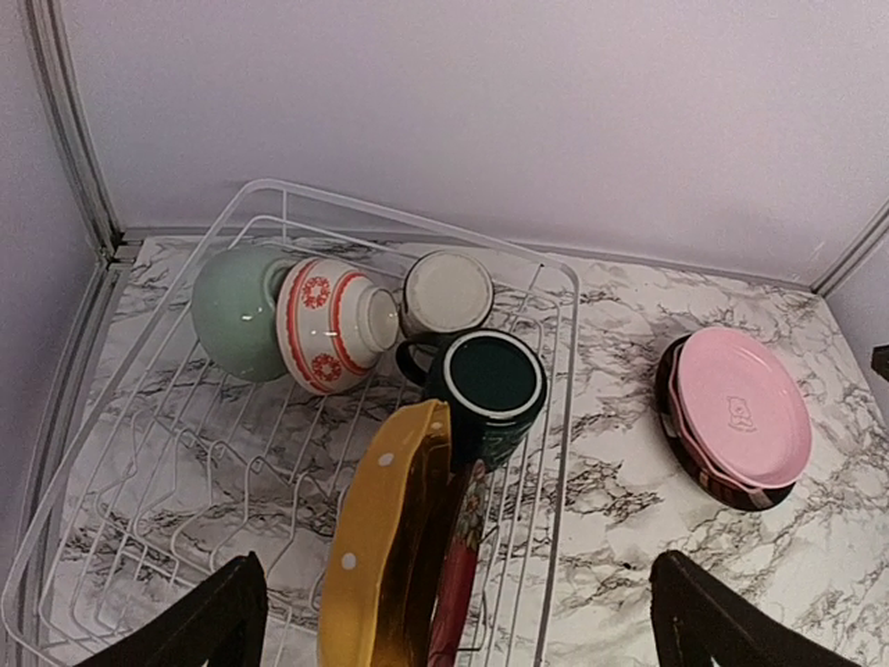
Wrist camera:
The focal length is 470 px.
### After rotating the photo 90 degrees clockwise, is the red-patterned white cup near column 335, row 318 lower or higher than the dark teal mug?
higher

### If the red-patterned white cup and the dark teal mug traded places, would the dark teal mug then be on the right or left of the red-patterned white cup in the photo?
left

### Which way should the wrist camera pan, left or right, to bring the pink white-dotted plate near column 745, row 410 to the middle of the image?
right

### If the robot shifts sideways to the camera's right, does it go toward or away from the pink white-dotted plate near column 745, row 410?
toward

